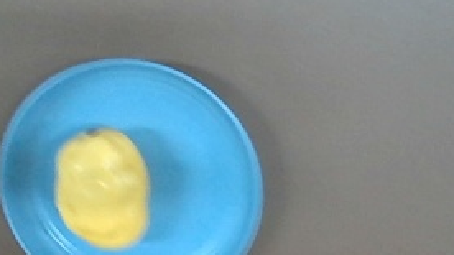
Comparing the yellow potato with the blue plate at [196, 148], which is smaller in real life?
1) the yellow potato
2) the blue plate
1
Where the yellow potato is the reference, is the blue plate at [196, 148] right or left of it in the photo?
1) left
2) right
2
